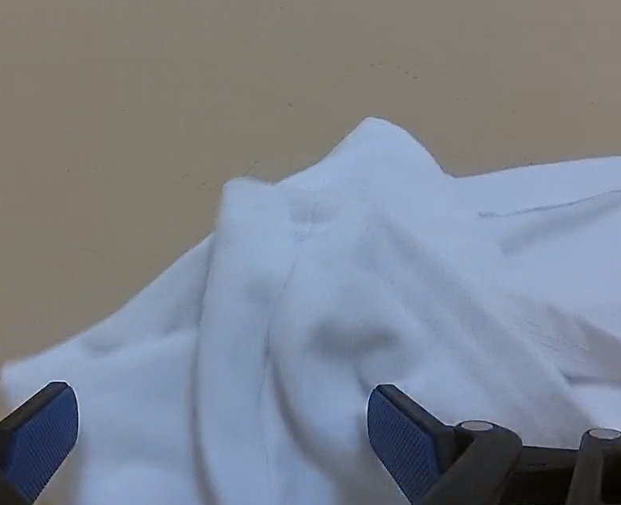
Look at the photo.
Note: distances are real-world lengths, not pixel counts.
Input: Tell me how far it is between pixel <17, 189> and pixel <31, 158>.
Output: 16 millimetres
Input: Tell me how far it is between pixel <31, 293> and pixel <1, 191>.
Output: 53 millimetres
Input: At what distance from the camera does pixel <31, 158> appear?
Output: 229 millimetres
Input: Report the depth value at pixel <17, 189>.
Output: 222 millimetres
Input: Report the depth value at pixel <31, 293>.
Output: 201 millimetres
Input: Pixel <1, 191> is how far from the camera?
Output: 221 millimetres
